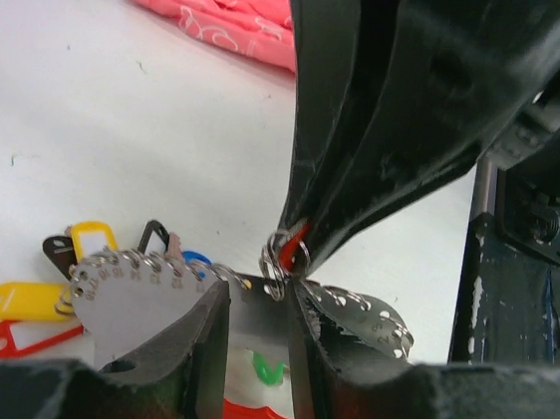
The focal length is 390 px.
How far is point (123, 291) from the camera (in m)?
0.166
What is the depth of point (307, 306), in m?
0.113
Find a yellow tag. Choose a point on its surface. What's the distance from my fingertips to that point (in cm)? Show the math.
Where the fingertips would meet: at (256, 288), depth ≈ 14.9 cm
Yellow tag: at (12, 301), depth ≈ 18.8 cm
Ahead = object depth − fingertip depth = 18.8 − 14.9 = 3.9 cm
Right of the fingertips ≈ -12.0 cm
Down from the fingertips ≈ 1.2 cm
Distance = √(ahead² + right² + down²) = √(3.9² + (-12.0)² + 1.2²) = 12.7 cm
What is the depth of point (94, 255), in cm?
16.8
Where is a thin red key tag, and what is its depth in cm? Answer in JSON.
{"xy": [12, 338], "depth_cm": 18.5}
